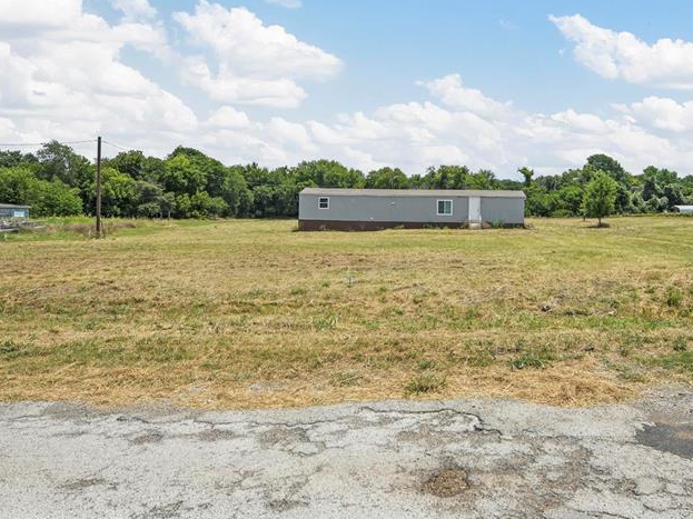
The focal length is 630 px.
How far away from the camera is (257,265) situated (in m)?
21.0

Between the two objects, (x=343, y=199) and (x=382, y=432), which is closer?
(x=382, y=432)

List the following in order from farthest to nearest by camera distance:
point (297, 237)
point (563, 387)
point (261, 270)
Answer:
point (297, 237) > point (261, 270) > point (563, 387)

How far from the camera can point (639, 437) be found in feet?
17.3

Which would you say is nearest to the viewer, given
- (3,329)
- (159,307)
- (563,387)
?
(563,387)

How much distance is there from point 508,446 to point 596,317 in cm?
687

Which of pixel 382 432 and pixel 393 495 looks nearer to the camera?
pixel 393 495

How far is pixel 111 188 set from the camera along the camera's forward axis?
73.9 meters

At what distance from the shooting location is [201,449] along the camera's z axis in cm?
553

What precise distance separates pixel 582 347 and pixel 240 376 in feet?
14.9

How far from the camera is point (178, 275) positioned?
1858cm

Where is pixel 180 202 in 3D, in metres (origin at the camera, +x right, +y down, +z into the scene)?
(-19.85, -7.04, 78.88)

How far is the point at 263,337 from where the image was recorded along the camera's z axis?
1008 cm

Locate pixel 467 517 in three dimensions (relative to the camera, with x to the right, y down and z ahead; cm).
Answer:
(81, 169, 420)

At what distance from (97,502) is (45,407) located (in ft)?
8.35

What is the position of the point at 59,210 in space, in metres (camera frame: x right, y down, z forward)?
(-33.40, -5.96, 78.18)

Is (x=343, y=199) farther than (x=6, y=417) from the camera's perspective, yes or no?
Yes

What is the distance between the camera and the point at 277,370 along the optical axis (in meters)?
7.93

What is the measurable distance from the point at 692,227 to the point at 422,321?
3918cm

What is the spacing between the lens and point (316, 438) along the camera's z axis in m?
5.63

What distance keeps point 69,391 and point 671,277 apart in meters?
13.4

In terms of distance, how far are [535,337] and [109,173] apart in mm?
76229

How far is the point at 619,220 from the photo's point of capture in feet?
186
